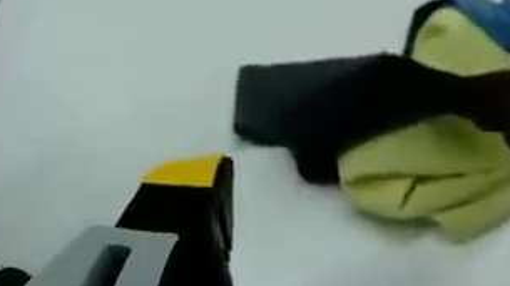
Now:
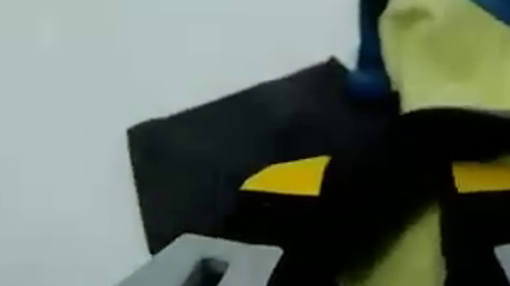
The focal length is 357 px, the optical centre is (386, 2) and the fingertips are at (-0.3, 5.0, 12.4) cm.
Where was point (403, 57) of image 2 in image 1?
[424, 54]
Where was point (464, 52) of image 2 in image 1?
[463, 60]
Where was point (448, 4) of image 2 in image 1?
[461, 27]
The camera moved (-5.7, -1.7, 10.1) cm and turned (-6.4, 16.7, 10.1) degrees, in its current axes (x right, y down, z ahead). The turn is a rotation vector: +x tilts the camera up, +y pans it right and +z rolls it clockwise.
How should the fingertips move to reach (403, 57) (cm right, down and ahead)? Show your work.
Same point in image 1: (424, 54)
Lens distortion: small
Corrected for the turn = (424, 54) rotated by (6.4, -16.7, -10.1) degrees = (325, 16)
Shift in x = 325 - 403 = -78 px
Pixels from centre = 325 - 386 = -61 px
Depth = (focal length * move right - pixels from centre * move ahead) / shift = (357 * (-5.7) - (-61) * 10.1) / (-78) = (-2034.9 - (-616.1)) / (-78) = -1418.8 / (-78) = 18.2 cm
Right of the camera = (x - centre x) * depth / focal length = (403 - 386) * 18.2 / 357 = 0.9 cm
Down from the camera = (y - centre y) * depth / focal length = (57 - 2) * 18.2 / 357 = 2.8 cm
Offset = (right, down, depth) - fingertips = (0.9, 2.8, 18.2) - (-0.3, 5.0, 12.4) = (1.2, -2.2, 5.8) cm
Would closing now pinch that exact spot? no
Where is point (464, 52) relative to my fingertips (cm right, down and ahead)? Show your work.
Same point in image 1: (463, 60)
Lens distortion: small
Corrected for the turn = (463, 60) rotated by (6.4, -16.7, -10.1) degrees = (363, 14)
Shift in x = 363 - 464 = -101 px
Pixels from centre = 363 - 386 = -23 px
Depth = (focal length * move right - pixels from centre * move ahead) / shift = (357 * (-5.7) - (-23) * 10.1) / (-101) = (-2034.9 - (-232.3)) / (-101) = -1802.6 / (-101) = 17.8 cm
Right of the camera = (x - centre x) * depth / focal length = (464 - 386) * 17.8 / 357 = 3.9 cm
Down from the camera = (y - centre y) * depth / focal length = (52 - 2) * 17.8 / 357 = 2.5 cm
Offset = (right, down, depth) - fingertips = (3.9, 2.5, 17.8) - (-0.3, 5.0, 12.4) = (4.2, -2.5, 5.4) cm
Would closing now pinch that exact spot? no
